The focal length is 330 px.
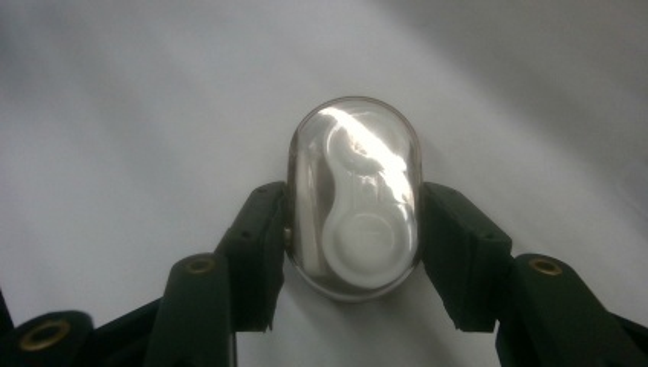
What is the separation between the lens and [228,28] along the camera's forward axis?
15.5 centimetres

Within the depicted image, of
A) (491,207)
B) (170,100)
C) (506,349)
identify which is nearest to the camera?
(506,349)

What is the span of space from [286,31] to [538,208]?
127 millimetres

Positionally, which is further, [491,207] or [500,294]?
[491,207]

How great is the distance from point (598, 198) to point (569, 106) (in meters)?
0.038

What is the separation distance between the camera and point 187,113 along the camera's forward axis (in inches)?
5.53

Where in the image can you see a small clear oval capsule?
[353, 176]

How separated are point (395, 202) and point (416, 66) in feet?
0.273

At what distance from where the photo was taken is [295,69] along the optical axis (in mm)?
145

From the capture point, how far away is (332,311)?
11.1cm

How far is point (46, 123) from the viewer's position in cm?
14.4

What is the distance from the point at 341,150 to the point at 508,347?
0.056 meters

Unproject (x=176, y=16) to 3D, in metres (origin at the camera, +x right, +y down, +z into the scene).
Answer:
(-0.071, -0.081, 0.160)

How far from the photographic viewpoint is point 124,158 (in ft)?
0.444

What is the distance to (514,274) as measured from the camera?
0.063m

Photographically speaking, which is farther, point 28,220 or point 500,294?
point 28,220

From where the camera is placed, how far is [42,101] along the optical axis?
0.148 metres

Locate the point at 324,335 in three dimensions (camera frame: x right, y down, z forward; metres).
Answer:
(0.000, 0.050, 0.108)
